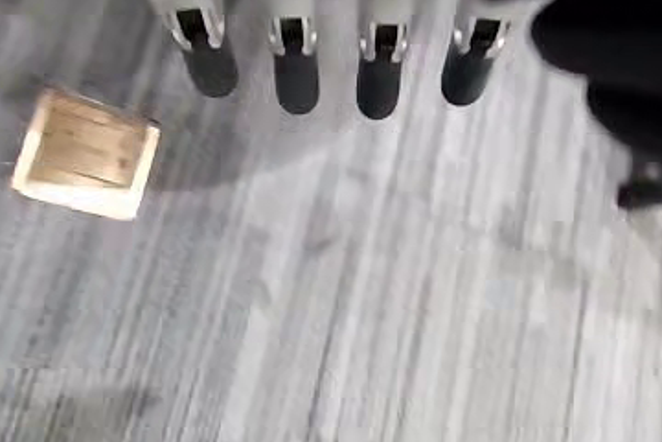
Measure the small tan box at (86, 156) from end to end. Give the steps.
True size ≈ 11.6 cm
Opposite edges: (71, 208), (102, 104)
Size in pixels = √((102 - 71)² + (208 - 104)²) = 109 px
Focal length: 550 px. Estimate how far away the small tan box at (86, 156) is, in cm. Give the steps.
Distance from the camera = focal length · true size / size in pixels = 550 · 11.6 / 109 = 58.5 cm
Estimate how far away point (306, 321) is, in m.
0.664
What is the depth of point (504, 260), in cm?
80.0
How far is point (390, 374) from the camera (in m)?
0.703
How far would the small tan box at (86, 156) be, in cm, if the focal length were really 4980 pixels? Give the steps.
Distance from the camera = focal length · true size / size in pixels = 4980 · 11.6 / 109 = 530.0 cm
